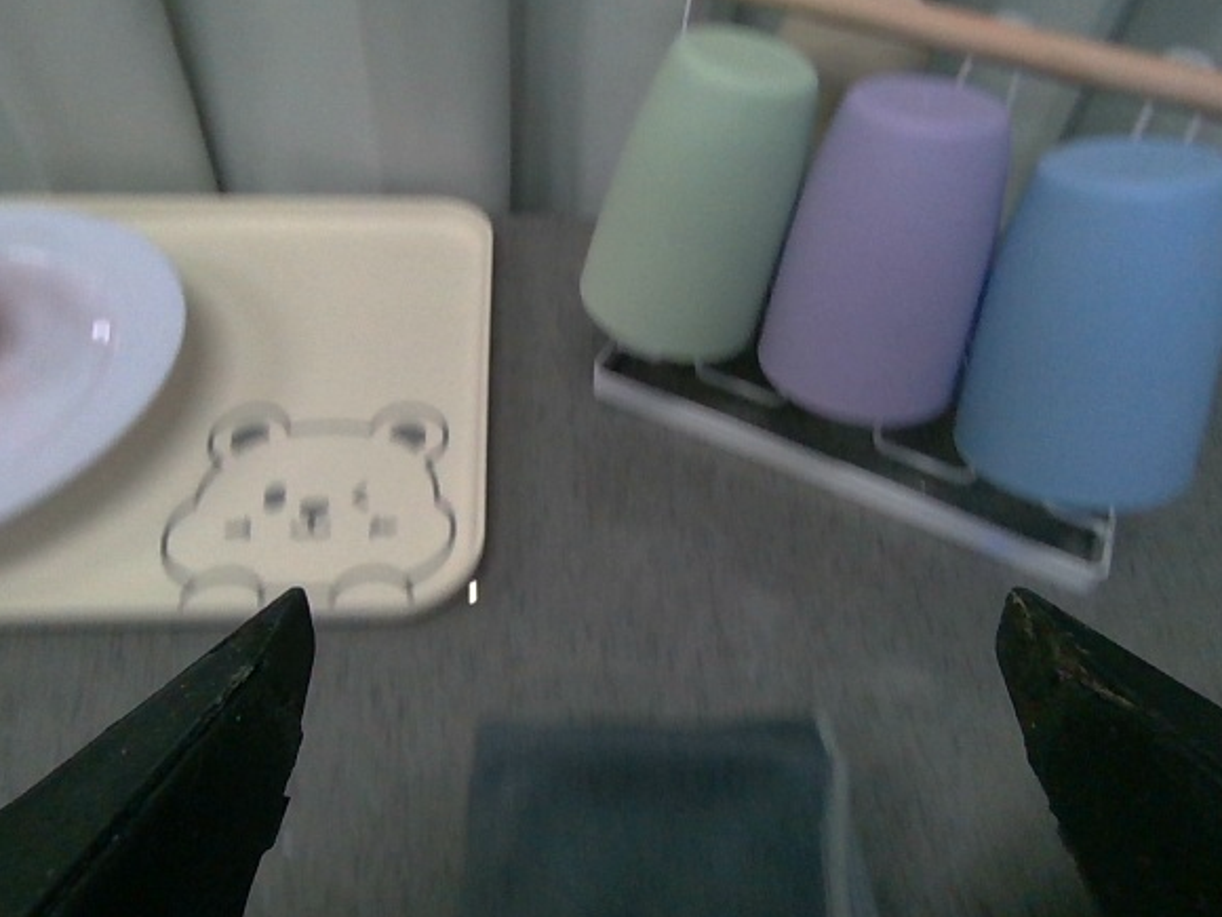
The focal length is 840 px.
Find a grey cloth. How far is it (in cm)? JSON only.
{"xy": [654, 825], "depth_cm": 25.5}
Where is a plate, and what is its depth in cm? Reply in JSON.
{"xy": [43, 374], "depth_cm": 39.6}
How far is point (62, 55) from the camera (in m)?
0.43
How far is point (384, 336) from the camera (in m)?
0.42
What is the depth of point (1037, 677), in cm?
9.2
